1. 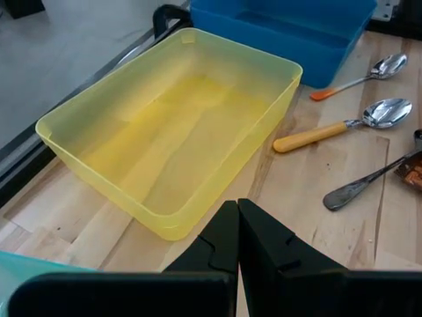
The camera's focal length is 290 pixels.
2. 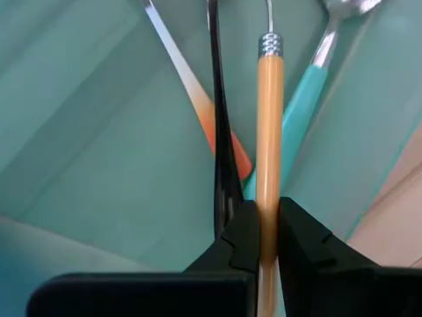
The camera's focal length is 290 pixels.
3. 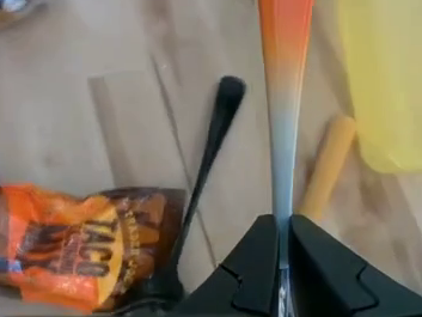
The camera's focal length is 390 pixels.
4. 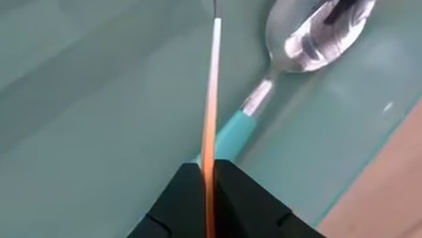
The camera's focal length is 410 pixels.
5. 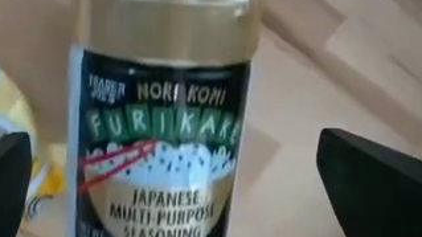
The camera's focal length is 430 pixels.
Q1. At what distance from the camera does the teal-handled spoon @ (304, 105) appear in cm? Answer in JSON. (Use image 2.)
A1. {"answer_cm": 14.0}

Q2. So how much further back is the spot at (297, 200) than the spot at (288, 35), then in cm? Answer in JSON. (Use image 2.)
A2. {"answer_cm": 2.3}

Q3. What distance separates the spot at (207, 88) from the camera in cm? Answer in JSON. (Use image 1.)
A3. {"answer_cm": 42.4}

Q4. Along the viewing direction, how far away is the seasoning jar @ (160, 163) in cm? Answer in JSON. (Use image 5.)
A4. {"answer_cm": 12.4}

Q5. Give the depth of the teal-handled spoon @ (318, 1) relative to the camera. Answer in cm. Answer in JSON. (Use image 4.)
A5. {"answer_cm": 17.6}

